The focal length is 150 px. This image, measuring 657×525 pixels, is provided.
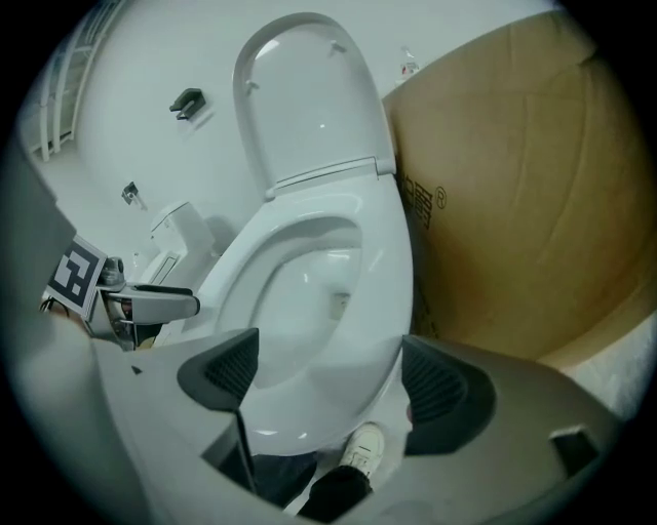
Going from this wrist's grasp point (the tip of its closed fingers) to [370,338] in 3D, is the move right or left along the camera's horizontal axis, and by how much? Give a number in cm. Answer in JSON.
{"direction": "right", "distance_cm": 3.7}

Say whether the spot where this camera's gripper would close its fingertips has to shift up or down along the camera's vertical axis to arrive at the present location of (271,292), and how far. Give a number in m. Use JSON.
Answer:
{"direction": "down", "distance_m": 0.031}

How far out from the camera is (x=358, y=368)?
0.098 m

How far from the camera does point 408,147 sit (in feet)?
0.789

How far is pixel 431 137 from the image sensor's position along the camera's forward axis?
158 mm

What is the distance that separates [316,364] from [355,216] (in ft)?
0.713

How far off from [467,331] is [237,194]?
106.1 cm

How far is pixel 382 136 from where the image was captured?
0.933 feet

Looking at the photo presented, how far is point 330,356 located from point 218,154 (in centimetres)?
99.7

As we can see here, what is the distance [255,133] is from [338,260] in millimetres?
448

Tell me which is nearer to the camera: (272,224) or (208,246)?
(272,224)

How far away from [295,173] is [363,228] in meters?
0.315

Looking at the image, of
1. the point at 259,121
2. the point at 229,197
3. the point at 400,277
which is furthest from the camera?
the point at 229,197

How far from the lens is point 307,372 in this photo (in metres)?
0.105

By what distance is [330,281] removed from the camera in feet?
1.485

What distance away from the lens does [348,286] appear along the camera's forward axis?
1.462 feet

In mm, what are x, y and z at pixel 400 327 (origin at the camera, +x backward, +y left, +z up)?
(-106, -53, -52)

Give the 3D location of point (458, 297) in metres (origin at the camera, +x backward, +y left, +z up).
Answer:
(-0.180, -0.181, -0.055)

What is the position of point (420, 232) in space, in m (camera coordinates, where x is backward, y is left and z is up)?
(-0.292, -0.186, 0.055)

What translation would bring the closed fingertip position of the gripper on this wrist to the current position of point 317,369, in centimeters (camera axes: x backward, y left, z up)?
(0.2, 0.3, -3.3)

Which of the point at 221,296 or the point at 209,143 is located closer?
the point at 221,296

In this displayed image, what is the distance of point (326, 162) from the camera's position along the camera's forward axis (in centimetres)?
37.2

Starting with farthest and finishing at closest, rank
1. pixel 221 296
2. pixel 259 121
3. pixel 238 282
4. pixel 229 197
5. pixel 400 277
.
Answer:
1. pixel 229 197
2. pixel 259 121
3. pixel 238 282
4. pixel 221 296
5. pixel 400 277

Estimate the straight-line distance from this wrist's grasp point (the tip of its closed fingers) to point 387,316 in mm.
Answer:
54

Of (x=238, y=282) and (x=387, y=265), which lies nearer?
(x=387, y=265)

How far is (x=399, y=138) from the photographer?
26.1 centimetres
